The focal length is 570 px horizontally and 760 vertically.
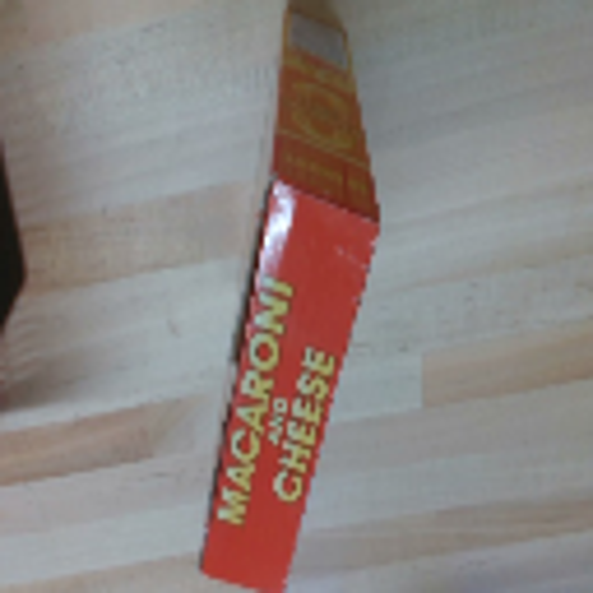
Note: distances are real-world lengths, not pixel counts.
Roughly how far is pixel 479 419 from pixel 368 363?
7.9 centimetres

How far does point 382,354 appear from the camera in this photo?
352 mm

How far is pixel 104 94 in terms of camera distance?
0.288 m

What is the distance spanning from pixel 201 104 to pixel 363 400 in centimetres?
17.0

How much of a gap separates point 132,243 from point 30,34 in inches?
3.57

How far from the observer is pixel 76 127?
29.4 cm

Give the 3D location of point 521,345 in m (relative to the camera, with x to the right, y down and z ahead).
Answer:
(0.136, 0.023, 0.349)

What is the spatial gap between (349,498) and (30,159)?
25.3cm

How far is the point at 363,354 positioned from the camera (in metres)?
0.352

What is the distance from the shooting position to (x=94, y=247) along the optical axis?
0.319m

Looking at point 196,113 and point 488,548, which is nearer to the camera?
point 196,113

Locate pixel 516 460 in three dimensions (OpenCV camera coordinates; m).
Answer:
(0.145, 0.082, 0.382)

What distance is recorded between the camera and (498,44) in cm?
28.4

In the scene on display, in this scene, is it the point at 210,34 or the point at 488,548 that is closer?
the point at 210,34

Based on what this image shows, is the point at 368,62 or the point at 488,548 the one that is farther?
the point at 488,548

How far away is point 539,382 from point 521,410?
0.018 meters

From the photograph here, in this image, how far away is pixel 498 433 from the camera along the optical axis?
1.230 ft

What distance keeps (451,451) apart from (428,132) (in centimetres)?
16.6

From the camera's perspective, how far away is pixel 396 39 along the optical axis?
28.2 cm

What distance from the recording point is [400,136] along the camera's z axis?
30.0 cm

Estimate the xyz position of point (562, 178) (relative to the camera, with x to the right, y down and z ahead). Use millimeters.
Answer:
(143, -47, 310)
